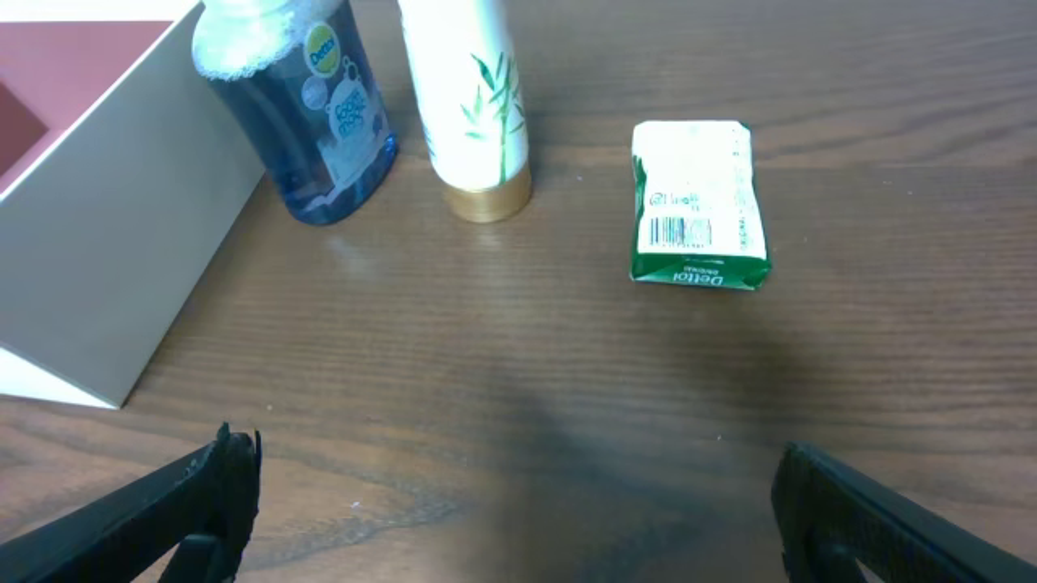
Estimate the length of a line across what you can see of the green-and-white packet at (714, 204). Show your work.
True span ≈ 5.3 cm
Edge pixels: (636, 204), (759, 205)
Apparent span = √((759 − 636)² + (205 − 204)²) = 123 px
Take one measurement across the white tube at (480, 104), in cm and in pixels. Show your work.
True span ≈ 4.5 cm
Edge pixels: (420, 116), (521, 96)
Apparent span = √((521 − 420)² + (116 − 96)²) = 103 px
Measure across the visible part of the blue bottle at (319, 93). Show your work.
True span ≈ 6.9 cm
Edge pixels: (238, 122), (371, 75)
Apparent span = √((371 − 238)² + (122 − 75)²) = 141 px
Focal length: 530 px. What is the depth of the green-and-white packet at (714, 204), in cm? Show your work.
Depth = focal length × true span ÷ apparent span = 530 × 5.3 ÷ 123 = 22.8 cm
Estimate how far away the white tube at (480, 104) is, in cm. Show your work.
Depth = focal length × true span ÷ apparent span = 530 × 4.5 ÷ 103 = 23.2 cm
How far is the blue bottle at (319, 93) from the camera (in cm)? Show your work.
Depth = focal length × true span ÷ apparent span = 530 × 6.9 ÷ 141 = 25.9 cm
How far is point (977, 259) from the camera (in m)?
0.23
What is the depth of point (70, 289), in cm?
20.3
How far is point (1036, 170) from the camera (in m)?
0.26
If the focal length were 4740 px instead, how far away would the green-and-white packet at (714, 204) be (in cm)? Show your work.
Depth = focal length × true span ÷ apparent span = 4740 × 5.3 ÷ 123 = 204.2 cm
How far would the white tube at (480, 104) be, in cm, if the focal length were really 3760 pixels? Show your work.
Depth = focal length × true span ÷ apparent span = 3760 × 4.5 ÷ 103 = 164.3 cm
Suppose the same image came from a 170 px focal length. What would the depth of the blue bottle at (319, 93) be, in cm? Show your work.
Depth = focal length × true span ÷ apparent span = 170 × 6.9 ÷ 141 = 8.3 cm
